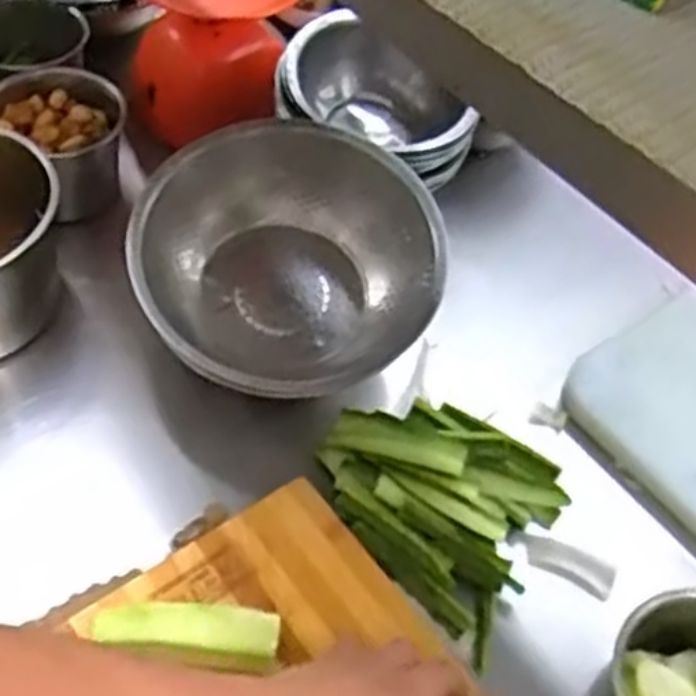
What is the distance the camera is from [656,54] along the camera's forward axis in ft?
1.209

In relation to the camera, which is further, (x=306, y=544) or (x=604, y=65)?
(x=306, y=544)

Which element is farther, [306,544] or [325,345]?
[325,345]

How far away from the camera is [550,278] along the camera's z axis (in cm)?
88.1

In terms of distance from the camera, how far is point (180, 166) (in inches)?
28.24

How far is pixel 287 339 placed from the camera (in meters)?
0.746

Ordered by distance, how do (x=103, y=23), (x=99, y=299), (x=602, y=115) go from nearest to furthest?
(x=602, y=115) < (x=99, y=299) < (x=103, y=23)

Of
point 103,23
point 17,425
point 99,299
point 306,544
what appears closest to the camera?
point 306,544

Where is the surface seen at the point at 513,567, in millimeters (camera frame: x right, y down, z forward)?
(117, 156, 689)

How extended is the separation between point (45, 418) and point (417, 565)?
0.306m

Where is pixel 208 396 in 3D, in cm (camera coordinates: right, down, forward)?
(-11.1, 3.9, 74.6)

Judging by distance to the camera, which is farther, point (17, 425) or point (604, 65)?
point (17, 425)

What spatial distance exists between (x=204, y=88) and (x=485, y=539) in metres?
0.501

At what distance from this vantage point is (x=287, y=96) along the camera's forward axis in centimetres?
80.5

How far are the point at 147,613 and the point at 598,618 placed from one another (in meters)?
0.318

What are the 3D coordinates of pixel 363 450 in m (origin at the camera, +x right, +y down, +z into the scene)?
(0.011, 0.074, 0.694)

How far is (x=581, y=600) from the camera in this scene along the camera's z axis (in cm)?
68.7

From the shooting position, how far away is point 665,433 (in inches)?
29.81

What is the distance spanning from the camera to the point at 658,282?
0.867m

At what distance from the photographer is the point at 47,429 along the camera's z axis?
0.726m

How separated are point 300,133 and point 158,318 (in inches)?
7.49

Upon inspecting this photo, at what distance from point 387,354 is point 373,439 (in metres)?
0.065

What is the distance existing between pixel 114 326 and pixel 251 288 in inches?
4.88
